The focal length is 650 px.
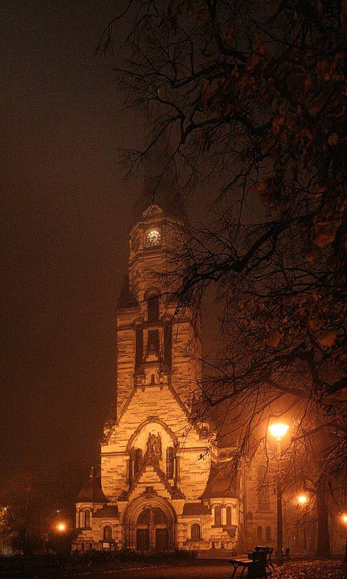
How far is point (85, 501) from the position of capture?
4969cm

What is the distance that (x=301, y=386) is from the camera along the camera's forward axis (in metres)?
15.8

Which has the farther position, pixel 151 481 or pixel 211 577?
pixel 151 481

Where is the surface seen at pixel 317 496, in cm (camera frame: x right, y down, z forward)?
(644, 921, 2884)

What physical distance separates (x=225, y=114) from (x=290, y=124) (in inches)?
47.9

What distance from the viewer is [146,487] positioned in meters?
47.7

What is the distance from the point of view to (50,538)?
62.8m

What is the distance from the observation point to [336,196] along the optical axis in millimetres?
6641

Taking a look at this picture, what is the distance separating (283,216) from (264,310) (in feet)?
3.96

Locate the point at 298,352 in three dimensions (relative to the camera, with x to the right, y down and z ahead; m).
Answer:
(1.96, 0.98, 10.14)

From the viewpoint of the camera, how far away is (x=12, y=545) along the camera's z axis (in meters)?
50.4

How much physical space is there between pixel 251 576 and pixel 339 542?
40.9 metres

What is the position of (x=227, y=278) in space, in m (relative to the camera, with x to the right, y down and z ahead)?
(0.77, -0.16, 9.21)

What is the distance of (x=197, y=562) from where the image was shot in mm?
35763

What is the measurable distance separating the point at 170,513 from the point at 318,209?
4301 centimetres

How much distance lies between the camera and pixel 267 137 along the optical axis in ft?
21.7

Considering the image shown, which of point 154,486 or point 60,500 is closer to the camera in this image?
point 154,486

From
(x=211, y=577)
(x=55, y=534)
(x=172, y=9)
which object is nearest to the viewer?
(x=172, y=9)

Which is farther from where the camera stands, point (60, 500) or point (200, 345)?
point (60, 500)

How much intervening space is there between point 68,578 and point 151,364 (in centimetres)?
3165

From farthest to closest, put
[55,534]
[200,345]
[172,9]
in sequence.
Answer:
[55,534] → [200,345] → [172,9]

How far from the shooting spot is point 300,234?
295 inches

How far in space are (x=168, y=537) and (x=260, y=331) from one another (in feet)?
129
